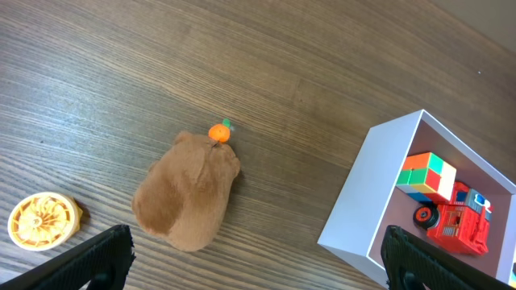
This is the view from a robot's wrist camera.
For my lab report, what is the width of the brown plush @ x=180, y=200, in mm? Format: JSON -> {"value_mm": 77}
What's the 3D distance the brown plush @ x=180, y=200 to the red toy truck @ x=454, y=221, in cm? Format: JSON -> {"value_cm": 34.3}
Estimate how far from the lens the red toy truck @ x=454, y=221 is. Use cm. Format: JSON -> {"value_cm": 33.5}
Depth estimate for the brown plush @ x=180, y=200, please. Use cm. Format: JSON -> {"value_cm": 21.8}
